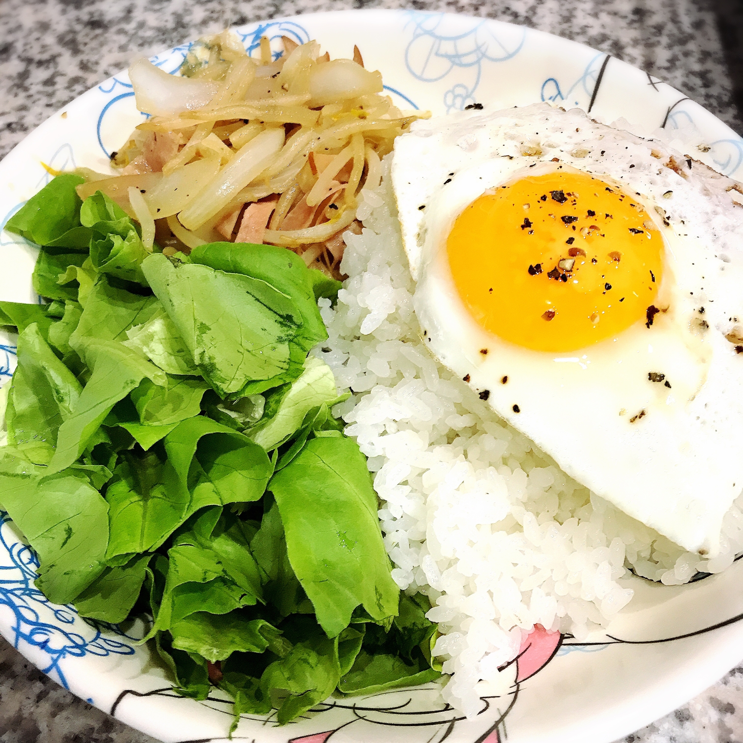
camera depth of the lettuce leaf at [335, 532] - 6.3 in
